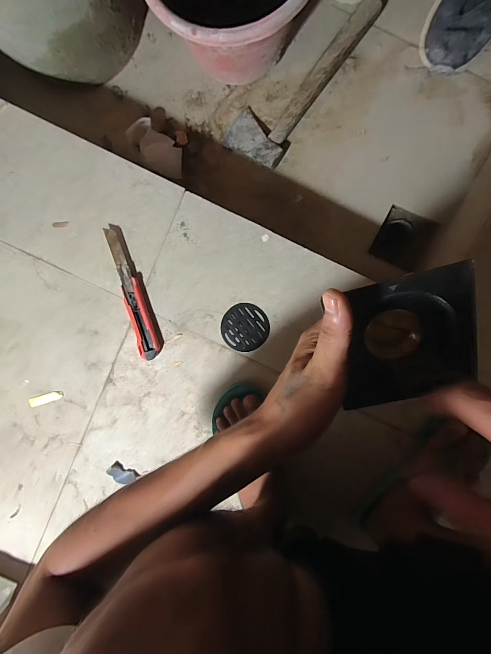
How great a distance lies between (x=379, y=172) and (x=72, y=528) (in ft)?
2.230

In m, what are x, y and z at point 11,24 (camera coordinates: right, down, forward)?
(-0.328, -0.424, 0.417)

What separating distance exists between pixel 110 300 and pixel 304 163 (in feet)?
1.404

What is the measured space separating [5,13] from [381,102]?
581 mm

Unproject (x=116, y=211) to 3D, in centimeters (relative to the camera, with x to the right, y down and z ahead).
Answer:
(-20.4, -18.3, 47.0)

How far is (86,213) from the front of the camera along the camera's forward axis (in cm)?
46.6

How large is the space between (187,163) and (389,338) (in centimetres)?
50.4

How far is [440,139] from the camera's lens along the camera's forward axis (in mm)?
532

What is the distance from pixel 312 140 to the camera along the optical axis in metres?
0.550

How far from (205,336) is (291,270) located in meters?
0.174

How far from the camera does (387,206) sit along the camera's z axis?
0.560 m

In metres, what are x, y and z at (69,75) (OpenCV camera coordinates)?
(-0.310, -0.443, 0.523)

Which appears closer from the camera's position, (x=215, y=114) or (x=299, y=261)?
(x=299, y=261)

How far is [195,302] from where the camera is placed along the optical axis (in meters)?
0.480

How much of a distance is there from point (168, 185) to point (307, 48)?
1.230ft

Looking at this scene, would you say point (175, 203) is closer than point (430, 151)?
Yes

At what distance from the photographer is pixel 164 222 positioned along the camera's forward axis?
463mm

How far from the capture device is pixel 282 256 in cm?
46.3

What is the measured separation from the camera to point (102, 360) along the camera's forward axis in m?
0.504

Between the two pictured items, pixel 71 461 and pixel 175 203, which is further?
pixel 71 461

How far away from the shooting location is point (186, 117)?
55.9 cm
